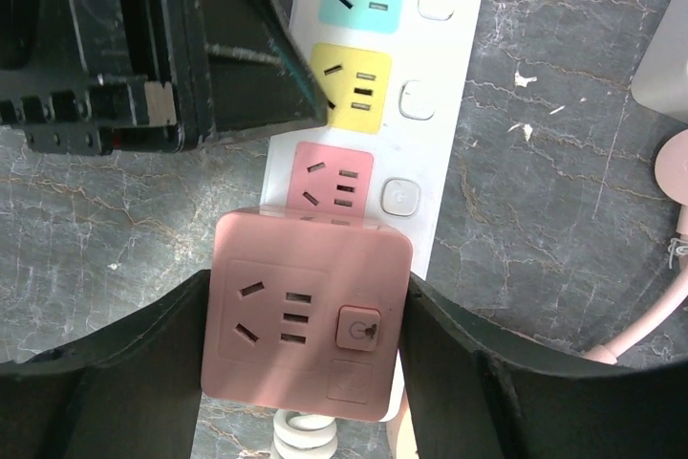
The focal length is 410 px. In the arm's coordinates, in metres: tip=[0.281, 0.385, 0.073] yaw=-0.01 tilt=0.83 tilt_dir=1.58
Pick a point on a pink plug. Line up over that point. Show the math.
Pink plug: at (309, 282)
Where the gripper would land: (304, 277)
Offset right in the image ~ 0.002 m
Offset up in the image ~ 0.004 m
Image right, in the arm's axes = (cos(yaw), sin(yaw)) = (cos(-0.01), sin(-0.01)) = (1.000, -0.010)
Image up, in the arm's axes = (-sin(yaw), cos(yaw)) = (0.010, 1.000)
Move = offset right * image right + offset up * image up = 0.002 * (1.000, -0.010) + 0.004 * (0.010, 1.000) = (0.002, 0.004) m
New position = tip + move = (0.281, 0.385) + (0.002, 0.004) = (0.283, 0.389) m
Distance to move = sqrt(0.002**2 + 0.004**2) = 0.004 m
Lined up before the move (within 0.02 m)? 0.004 < 0.02, so yes
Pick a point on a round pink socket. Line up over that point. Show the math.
Round pink socket: at (686, 158)
Where the gripper would land: (304, 277)
Offset right in the image ~ 0.171 m
Offset up in the image ~ 0.047 m
Image right, in the arm's axes = (cos(yaw), sin(yaw)) = (cos(-0.01), sin(-0.01)) = (1.000, -0.010)
Image up, in the arm's axes = (-sin(yaw), cos(yaw)) = (0.010, 1.000)
Move = offset right * image right + offset up * image up = 0.171 * (1.000, -0.010) + 0.047 * (0.010, 1.000) = (0.171, 0.045) m
New position = tip + move = (0.281, 0.385) + (0.171, 0.045) = (0.452, 0.430) m
Distance to move = sqrt(0.171**2 + 0.045**2) = 0.177 m
Lined up before the move (within 0.02 m)? 0.177 >= 0.02, so no
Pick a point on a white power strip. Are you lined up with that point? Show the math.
White power strip: at (398, 128)
Where the gripper would land: (304, 277)
Offset right in the image ~ 0.039 m
Offset up in the image ~ 0.059 m
Image right, in the arm's axes = (cos(yaw), sin(yaw)) = (cos(-0.01), sin(-0.01)) = (1.000, -0.010)
Image up, in the arm's axes = (-sin(yaw), cos(yaw)) = (0.010, 1.000)
Move = offset right * image right + offset up * image up = 0.039 * (1.000, -0.010) + 0.059 * (0.010, 1.000) = (0.040, 0.059) m
New position = tip + move = (0.281, 0.385) + (0.040, 0.059) = (0.321, 0.444) m
Distance to move = sqrt(0.040**2 + 0.059**2) = 0.071 m
Lined up (within 0.02 m)? 0.071 >= 0.02, so no
